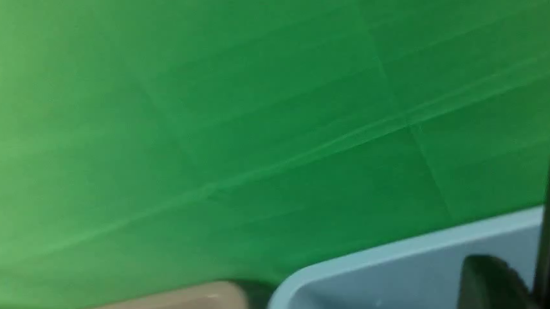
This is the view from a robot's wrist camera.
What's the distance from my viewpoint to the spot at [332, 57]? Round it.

about 30cm

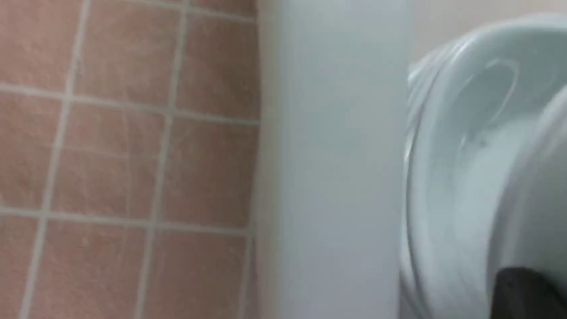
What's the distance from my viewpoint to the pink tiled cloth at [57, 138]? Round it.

about 23cm

